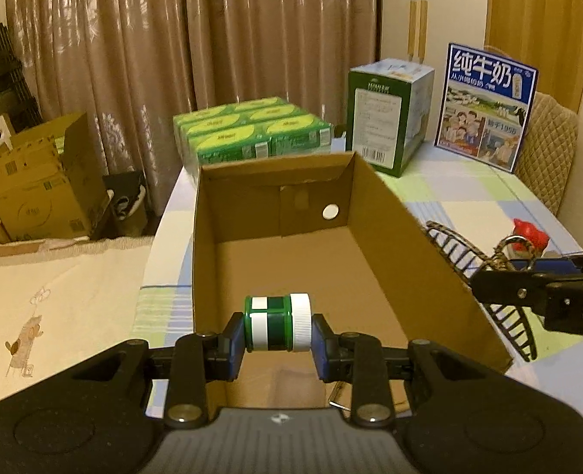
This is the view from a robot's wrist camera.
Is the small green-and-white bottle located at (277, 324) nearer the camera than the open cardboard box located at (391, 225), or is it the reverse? Closer: the small green-and-white bottle
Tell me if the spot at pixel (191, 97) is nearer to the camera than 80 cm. nope
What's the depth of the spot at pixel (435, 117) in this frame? I'd estimate 79.4 cm.
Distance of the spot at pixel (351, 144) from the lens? I'd say 64.6 cm.
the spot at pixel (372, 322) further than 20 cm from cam yep
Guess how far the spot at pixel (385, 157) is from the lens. 61.7 cm from the camera.
